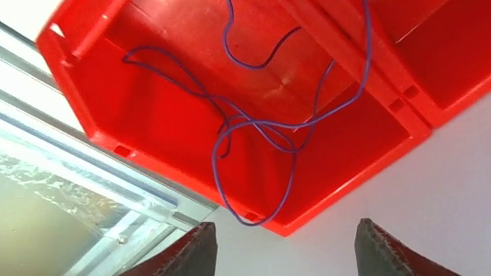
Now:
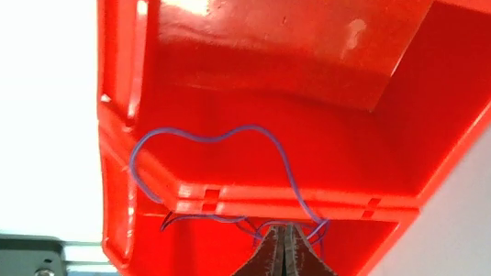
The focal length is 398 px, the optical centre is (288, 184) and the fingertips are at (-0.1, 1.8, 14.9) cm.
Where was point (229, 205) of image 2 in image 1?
out of view
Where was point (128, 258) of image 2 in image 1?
[76, 58]
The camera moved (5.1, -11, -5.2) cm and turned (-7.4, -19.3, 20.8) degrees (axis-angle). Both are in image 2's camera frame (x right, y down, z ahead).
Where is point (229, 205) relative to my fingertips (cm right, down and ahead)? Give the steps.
In image 1: out of view, so can't triangulate
Estimated depth ≈ 19.4 cm
Right of the camera = (x - centre x) × depth / focal length = (229 - 288) × 19.4 / 398 = -2.9 cm
Down from the camera = (y - centre y) × depth / focal length = (205 - 184) × 19.4 / 398 = 1.0 cm
From the fingertips = (right, down, depth) - fingertips = (-2.9, 1.0, 19.4) - (-0.1, 1.8, 14.9) = (-2.8, -0.8, 4.5) cm
Between the fingers? no
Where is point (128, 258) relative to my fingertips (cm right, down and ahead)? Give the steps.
In image 1: (76, 58)
Lens distortion: small
Without the rotation = (76, 58) rotated by (7.4, 19.3, -20.8) degrees = (184, 74)
Disparity in y = 74 - 258 = -184 px
Pixels from centre = 74 - 184 = -110 px
Depth = (focal length × move down - pixels from centre × move ahead) / disparity = (398 × (-11) - (-110) × (-5.2)) / (-184) = (-4378 - 572) / (-184) = -4950 / (-184) = 26.9 cm
Right of the camera = (x - centre x) × depth / focal length = (128 - 288) × 26.9 / 398 = -10.8 cm
Down from the camera = (y - centre y) × depth / focal length = (258 - 184) × 26.9 / 398 = 5.0 cm
From the fingertips = (right, down, depth) - fingertips = (-10.8, 5.0, 26.9) - (-0.1, 1.8, 14.9) = (-10.7, 3.2, 12.0) cm
Between the fingers? no
